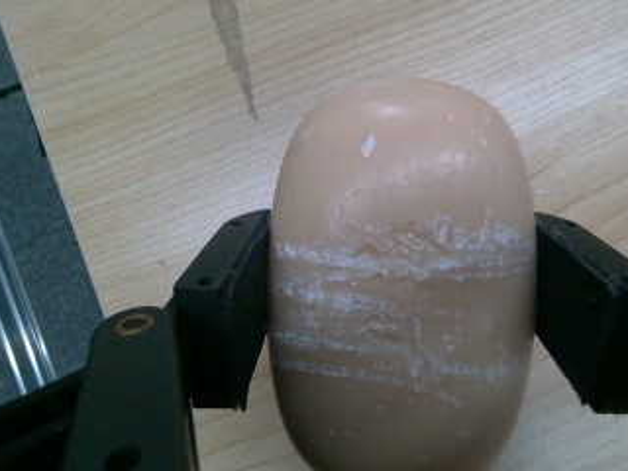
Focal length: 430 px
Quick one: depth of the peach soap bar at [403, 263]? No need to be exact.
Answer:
Maybe 7cm.
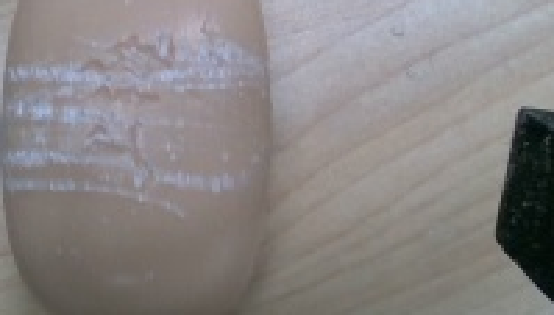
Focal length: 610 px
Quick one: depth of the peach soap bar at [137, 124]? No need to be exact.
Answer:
Maybe 12cm.
